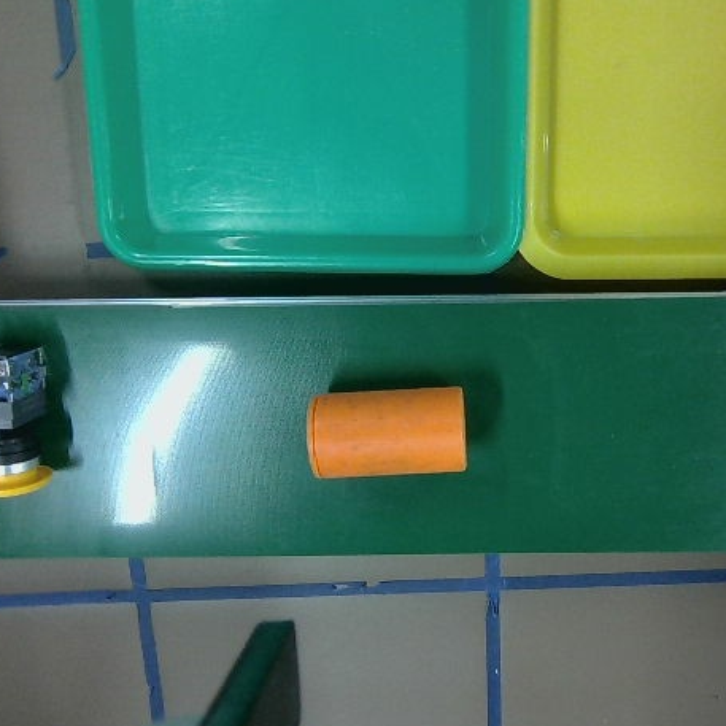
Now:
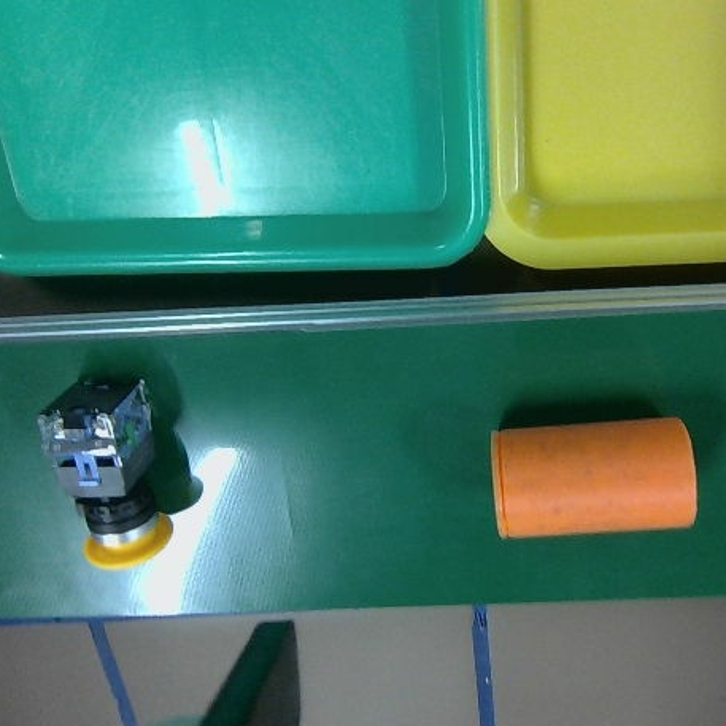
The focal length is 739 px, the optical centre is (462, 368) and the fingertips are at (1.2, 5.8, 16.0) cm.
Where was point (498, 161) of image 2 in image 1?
[531, 196]
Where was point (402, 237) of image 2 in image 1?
[445, 250]
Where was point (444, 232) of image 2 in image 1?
[483, 248]
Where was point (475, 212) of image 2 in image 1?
[511, 233]
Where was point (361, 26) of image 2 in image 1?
[433, 96]
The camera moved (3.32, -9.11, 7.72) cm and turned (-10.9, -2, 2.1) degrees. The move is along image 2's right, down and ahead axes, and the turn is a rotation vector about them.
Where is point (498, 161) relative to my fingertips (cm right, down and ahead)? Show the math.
In image 1: (531, 196)
Lens distortion: small
With the camera's turn undone = (531, 196) rotated by (10.9, 2, -2.1) degrees = (553, 35)
Disparity in y = 35 - 161 = -126 px
Pixels from centre = 35 - 368 = -333 px
Depth = (focal length · move down - pixels from centre · move ahead) / disparity = (739 · (-9.11) - (-333) · 7.72) / (-126) = (-6732.29 - (-2570.76)) / (-126) = -4161.53 / (-126) = 33.0 cm
Right of the camera = (x - centre x) · depth / focal length = (498 - 462) · 33.0 / 739 = 1.6 cm
Down from the camera = (y - centre y) · depth / focal length = (161 - 368) · 33.0 / 739 = -9.2 cm
From the fingertips = (right, down, depth) - fingertips = (1.6, -9.2, 33.0) - (1.2, 5.8, 16.0) = (0.4, -15.0, 17.0) cm
Between the fingers? no
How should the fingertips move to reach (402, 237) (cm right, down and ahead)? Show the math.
In image 1: (445, 250)
Lens distortion: small
With the camera's turn undone = (445, 250) rotated by (10.9, 2, -2.1) degrees = (463, 100)
Disparity in y = 100 - 237 = -137 px
Pixels from centre = 100 - 368 = -268 px
Depth = (focal length · move down - pixels from centre · move ahead) / disparity = (739 · (-9.11) - (-268) · 7.72) / (-137) = (-6732.29 - (-2068.96)) / (-137) = -4663.33 / (-137) = 34.0 cm
Right of the camera = (x - centre x) · depth / focal length = (402 - 462) · 34.0 / 739 = -2.8 cm
Down from the camera = (y - centre y) · depth / focal length = (237 - 368) · 34.0 / 739 = -6.0 cm
From the fingertips = (right, down, depth) - fingertips = (-2.8, -6.0, 34.0) - (1.2, 5.8, 16.0) = (-4.0, -11.8, 18.0) cm
Between the fingers? no
